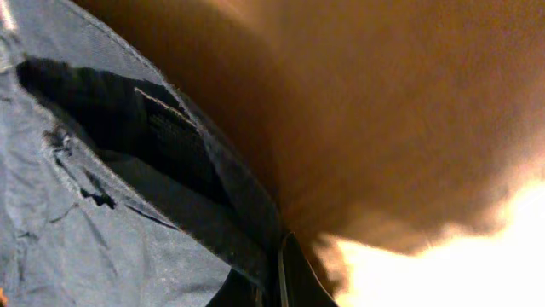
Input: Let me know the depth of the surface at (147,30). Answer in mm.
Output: The camera is 103 mm from the surface at (147,30).
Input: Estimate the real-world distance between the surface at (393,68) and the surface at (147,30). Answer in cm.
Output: Best guess: 8.8 cm.
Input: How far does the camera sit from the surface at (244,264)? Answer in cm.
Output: 7.1 cm.
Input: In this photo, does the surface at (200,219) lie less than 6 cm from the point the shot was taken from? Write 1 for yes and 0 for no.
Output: 0
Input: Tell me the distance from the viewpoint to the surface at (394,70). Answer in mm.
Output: 68 mm.
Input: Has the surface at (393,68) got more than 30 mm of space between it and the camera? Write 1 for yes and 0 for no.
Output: 1
